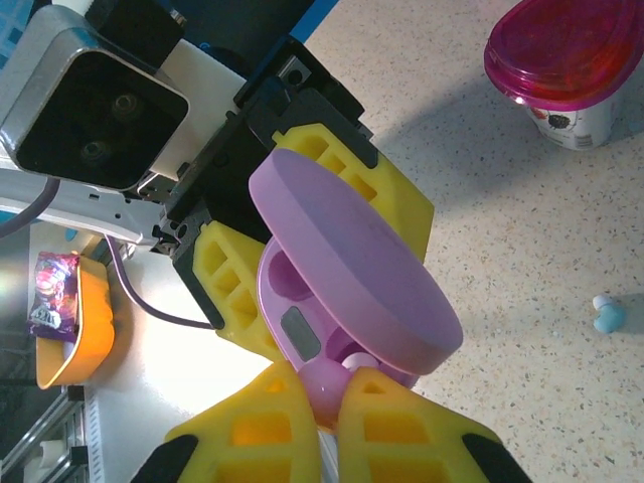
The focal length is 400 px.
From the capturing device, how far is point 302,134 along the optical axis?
0.131 meters

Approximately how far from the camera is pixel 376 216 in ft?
0.285

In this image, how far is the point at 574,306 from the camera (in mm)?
297

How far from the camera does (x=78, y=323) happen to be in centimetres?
73.4

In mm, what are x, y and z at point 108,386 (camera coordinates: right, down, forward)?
(-376, 247, 681)

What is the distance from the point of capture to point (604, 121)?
287mm

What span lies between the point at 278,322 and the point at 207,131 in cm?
8.9

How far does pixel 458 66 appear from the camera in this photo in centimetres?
42.7

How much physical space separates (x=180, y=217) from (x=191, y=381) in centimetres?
45.6

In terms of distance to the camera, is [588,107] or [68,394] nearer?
[588,107]

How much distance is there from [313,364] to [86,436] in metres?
0.779

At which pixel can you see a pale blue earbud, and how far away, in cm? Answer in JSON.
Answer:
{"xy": [607, 315], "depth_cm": 27.3}

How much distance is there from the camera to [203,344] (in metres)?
0.555

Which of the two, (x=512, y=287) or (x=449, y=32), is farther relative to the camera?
(x=449, y=32)

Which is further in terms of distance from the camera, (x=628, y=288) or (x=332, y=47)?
(x=332, y=47)

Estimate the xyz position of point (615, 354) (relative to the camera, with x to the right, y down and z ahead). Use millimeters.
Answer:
(205, 77, 274)

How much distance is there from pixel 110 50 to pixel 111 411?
2.320 ft

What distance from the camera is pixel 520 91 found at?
0.877ft
